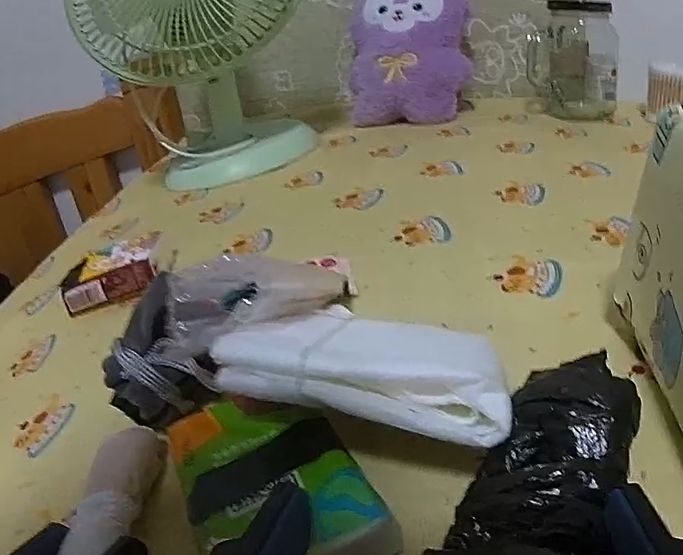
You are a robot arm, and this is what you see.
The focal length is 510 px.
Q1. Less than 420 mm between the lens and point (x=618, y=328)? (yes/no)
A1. yes

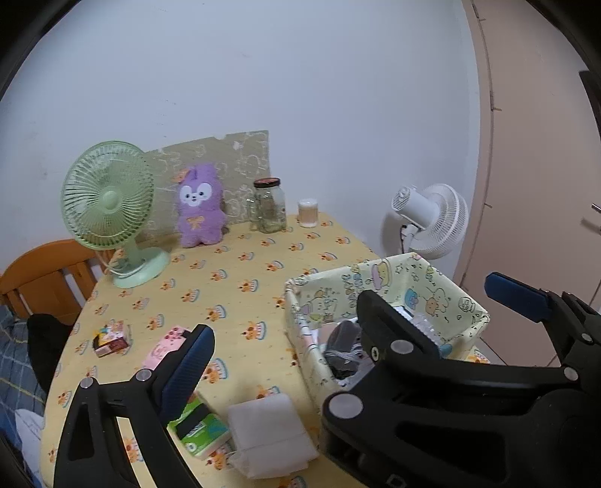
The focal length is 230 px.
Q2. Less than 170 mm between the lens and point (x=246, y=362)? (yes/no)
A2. no

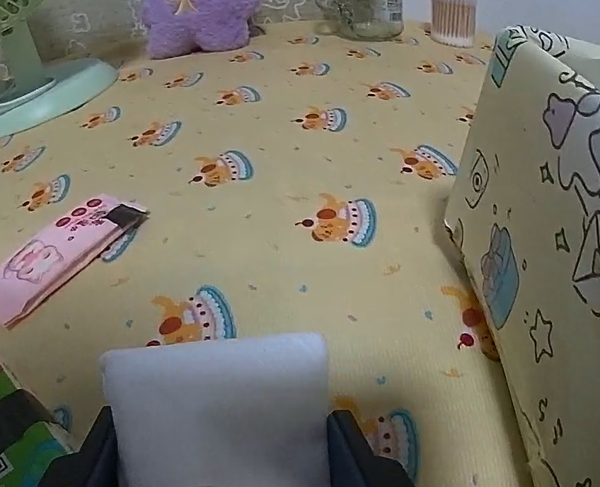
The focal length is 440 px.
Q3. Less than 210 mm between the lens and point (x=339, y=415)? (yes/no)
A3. yes

